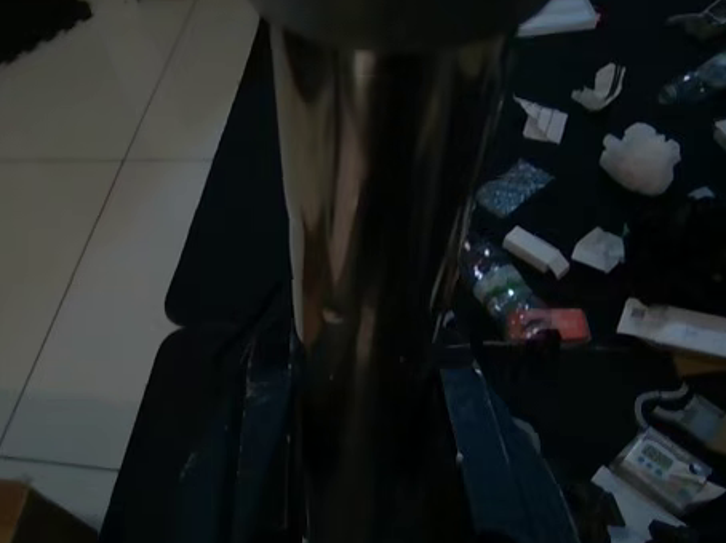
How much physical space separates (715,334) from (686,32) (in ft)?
2.130

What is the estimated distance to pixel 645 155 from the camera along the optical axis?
2.928 ft

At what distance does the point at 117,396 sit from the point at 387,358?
810 millimetres

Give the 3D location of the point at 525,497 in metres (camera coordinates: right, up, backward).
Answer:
(0.016, -0.023, -0.067)

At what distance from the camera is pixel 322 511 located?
0.097 metres

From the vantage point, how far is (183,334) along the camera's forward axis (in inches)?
33.13

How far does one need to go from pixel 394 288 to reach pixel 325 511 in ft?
0.154

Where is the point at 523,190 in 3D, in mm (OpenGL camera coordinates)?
(228, 116, -940)

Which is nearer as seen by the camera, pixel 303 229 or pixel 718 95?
pixel 303 229

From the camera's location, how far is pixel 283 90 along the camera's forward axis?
0.060m

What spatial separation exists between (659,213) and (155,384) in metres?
0.631

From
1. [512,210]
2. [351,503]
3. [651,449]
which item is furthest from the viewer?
[512,210]

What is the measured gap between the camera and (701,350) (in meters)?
0.735

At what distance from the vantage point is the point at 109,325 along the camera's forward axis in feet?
2.859

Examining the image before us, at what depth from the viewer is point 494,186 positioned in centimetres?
94.8

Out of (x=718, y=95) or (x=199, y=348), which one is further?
(x=718, y=95)

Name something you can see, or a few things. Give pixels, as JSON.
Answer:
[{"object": "shiny pole", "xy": [376, 285]}]

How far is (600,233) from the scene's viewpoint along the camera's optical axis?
864 mm
